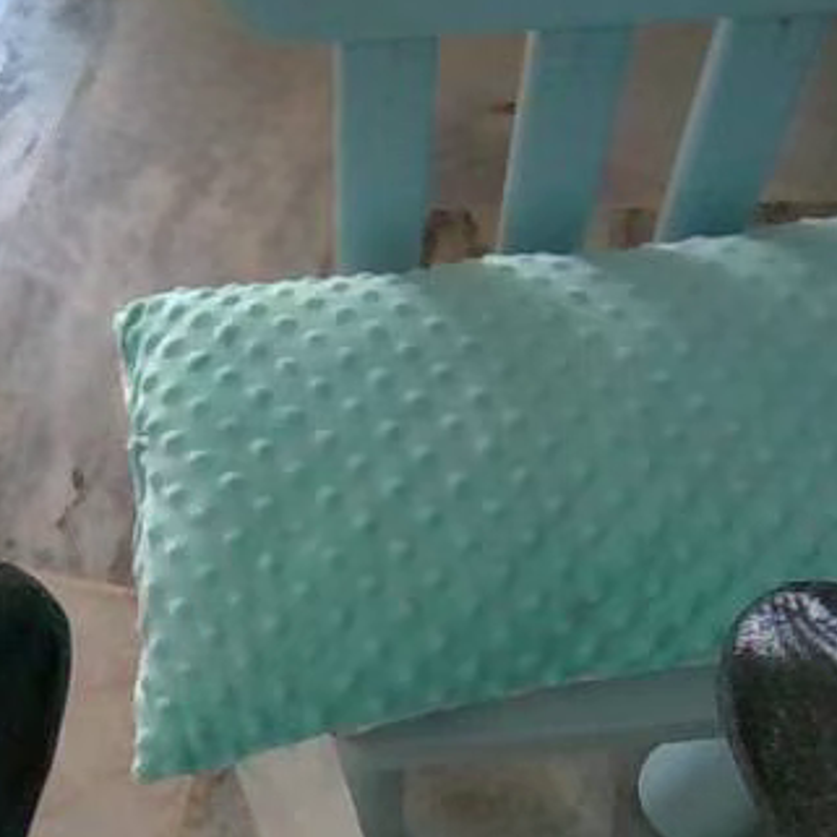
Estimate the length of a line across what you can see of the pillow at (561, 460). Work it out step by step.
Real size ~ 21.4 cm
Opposite edges: (532, 255), (592, 679)
Apparent size = sqrt((592 - 532)**2 + (679 - 255)**2) = 428 px
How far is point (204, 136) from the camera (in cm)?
108.5
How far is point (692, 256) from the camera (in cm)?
52.7
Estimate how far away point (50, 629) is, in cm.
9.4
